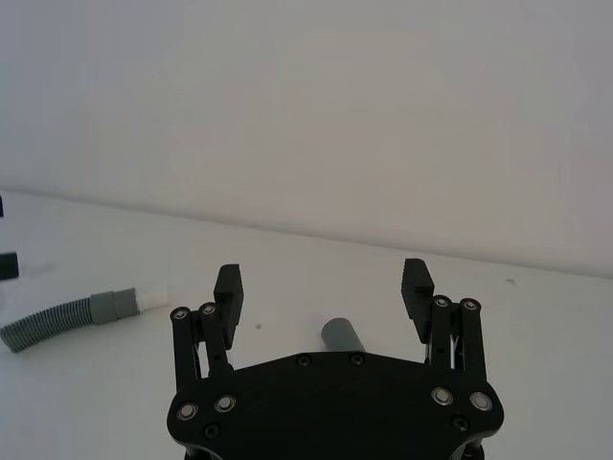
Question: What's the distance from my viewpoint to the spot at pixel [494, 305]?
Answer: Roughly 38.6 cm from the viewpoint.

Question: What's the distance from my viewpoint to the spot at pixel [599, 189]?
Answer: Roughly 38.7 cm from the viewpoint.

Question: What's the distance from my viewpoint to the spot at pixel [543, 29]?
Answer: Roughly 32.9 cm from the viewpoint.

